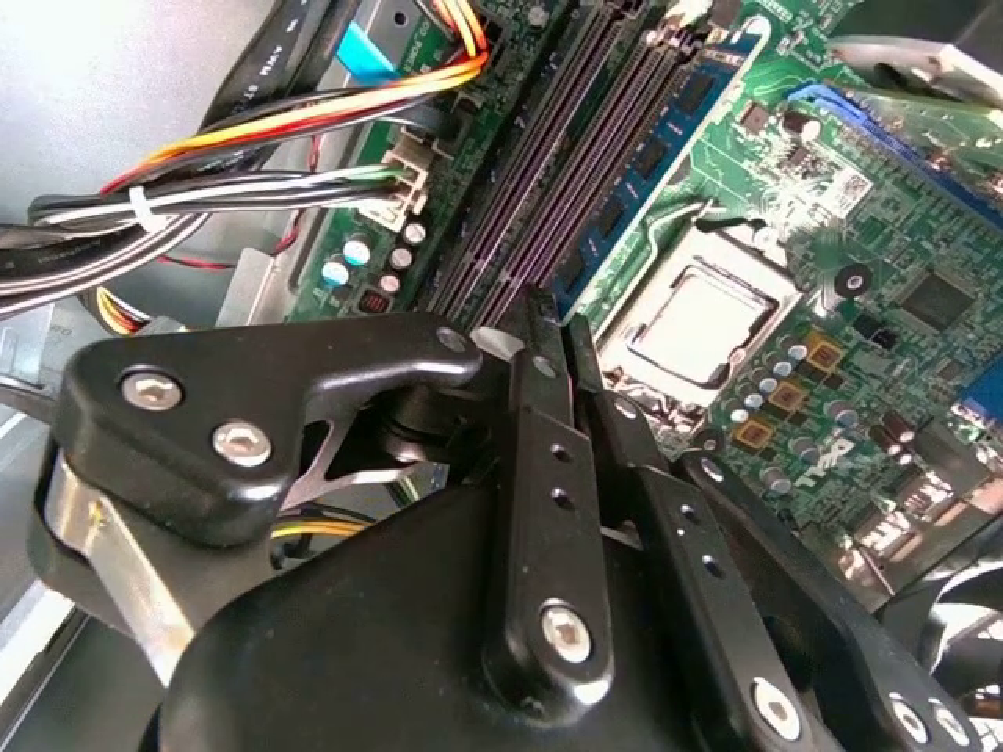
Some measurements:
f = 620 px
For a two-finger grasp, how wide is the processor socket (cm)? Answer: ~5.5 centimetres
Report the depth value at the green motherboard at (894, 321). (Unit: cm) Answer: ~20.8 centimetres
Please tell me the depth of the processor socket as seen from the camera. (Unit: cm) Answer: ~19.6 centimetres
